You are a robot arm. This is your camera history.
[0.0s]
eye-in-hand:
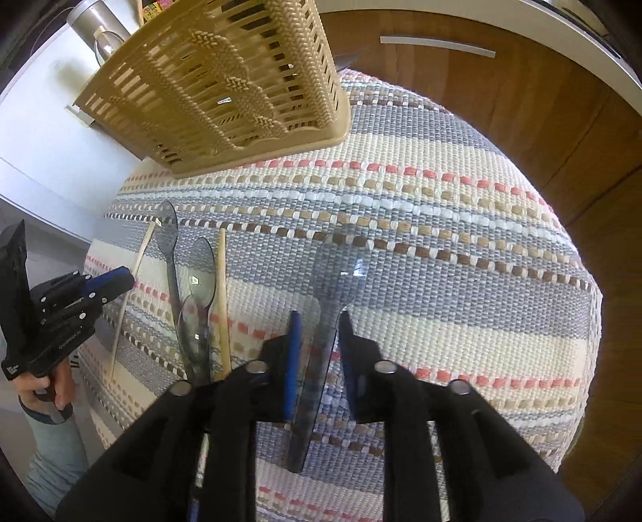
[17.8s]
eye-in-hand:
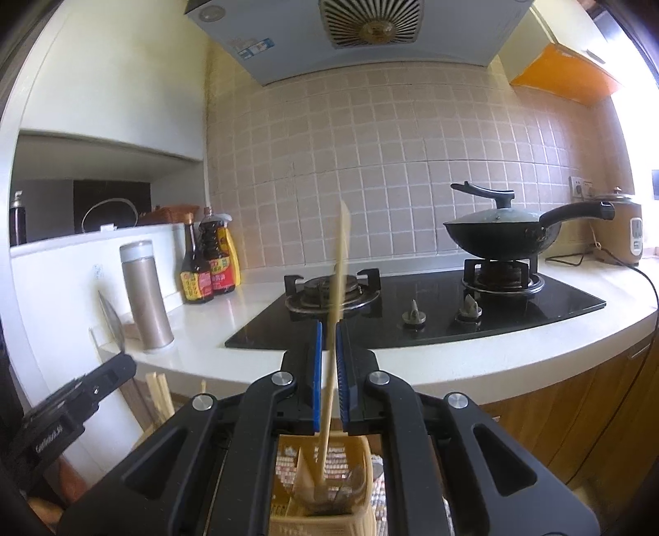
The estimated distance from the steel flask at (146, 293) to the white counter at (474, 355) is 20.4 inches.
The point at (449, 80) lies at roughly 25.7 inches from the camera.
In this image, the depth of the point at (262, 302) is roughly 25.4 inches.
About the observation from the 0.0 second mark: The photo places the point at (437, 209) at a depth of 5.6 inches.
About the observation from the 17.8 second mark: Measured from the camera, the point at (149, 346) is 14.2 inches away.
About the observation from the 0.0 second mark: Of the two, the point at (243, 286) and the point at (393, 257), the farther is the point at (243, 286).
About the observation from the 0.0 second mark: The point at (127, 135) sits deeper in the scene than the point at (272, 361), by 2.4 inches.
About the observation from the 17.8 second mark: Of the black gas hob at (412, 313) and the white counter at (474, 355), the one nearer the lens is the white counter.
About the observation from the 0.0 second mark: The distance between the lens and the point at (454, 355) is 4.7 inches.
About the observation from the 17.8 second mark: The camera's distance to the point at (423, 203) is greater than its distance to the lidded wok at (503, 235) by 14.6 inches.
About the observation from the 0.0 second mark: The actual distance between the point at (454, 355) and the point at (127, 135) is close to 11.5 inches.
